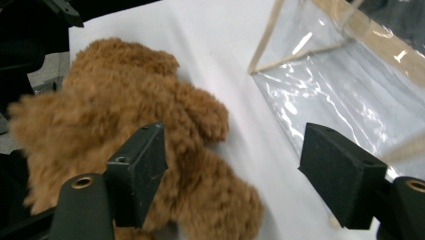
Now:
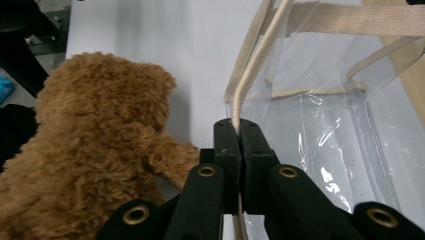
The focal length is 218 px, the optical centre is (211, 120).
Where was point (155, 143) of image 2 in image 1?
[179, 83]
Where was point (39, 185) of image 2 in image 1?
[99, 90]
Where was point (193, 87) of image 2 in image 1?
[192, 74]
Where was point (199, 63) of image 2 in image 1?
[192, 58]
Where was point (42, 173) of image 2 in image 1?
[98, 87]
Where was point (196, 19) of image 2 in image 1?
[180, 31]
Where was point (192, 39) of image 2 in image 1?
[181, 44]
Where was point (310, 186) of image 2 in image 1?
on the gripper
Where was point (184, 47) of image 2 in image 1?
[176, 50]
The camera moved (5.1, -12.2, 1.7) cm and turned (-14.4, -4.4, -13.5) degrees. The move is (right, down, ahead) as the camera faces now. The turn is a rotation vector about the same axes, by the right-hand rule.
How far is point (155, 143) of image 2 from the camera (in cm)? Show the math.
In image 1: (179, 83)
Lens distortion: small
Corrected for the turn = (179, 83) rotated by (14.4, 4.4, 13.5) degrees = (211, 19)
Shift in y = 19 − 143 = -124 px
Pixels from centre = 19 − 120 = -101 px
Depth = (focal length × move down − pixels from centre × move ahead) ÷ shift = (218 × (-12.2) − (-101) × 1.7) ÷ (-124) = (-2659.6 − (-171.7)) ÷ (-124) = -2487.9 ÷ (-124) = 20.1 cm
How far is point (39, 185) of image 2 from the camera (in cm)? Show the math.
In image 1: (99, 90)
Lens distortion: small
Corrected for the turn = (99, 90) rotated by (14.4, 4.4, 13.5) degrees = (128, 8)
Shift in y = 8 − 185 = -177 px
Pixels from centre = 8 − 120 = -112 px
Depth = (focal length × move down − pixels from centre × move ahead) ÷ shift = (218 × (-12.2) − (-112) × 1.7) ÷ (-177) = (-2659.6 − (-190.4)) ÷ (-177) = -2469.2 ÷ (-177) = 14.0 cm
